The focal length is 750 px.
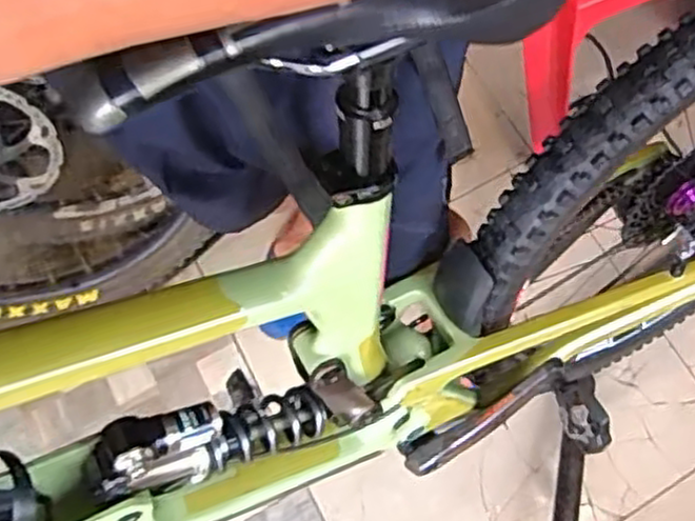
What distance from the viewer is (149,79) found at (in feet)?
1.19

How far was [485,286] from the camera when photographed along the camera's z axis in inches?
26.43

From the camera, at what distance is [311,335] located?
2.137ft

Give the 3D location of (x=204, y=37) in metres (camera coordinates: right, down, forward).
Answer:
(-0.059, -0.100, 0.362)

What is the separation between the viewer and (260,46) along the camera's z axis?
1.197 ft

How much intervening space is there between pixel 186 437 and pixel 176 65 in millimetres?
366

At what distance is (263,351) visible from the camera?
1271 millimetres

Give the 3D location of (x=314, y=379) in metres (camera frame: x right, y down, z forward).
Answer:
(-0.022, 0.099, 0.654)

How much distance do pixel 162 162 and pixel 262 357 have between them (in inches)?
24.59

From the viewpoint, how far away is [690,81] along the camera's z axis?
0.56 metres

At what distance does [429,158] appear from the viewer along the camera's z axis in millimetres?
624

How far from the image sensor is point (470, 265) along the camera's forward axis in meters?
0.68

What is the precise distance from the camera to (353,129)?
0.46 meters

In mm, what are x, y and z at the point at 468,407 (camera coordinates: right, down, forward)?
(129, 155, 783)
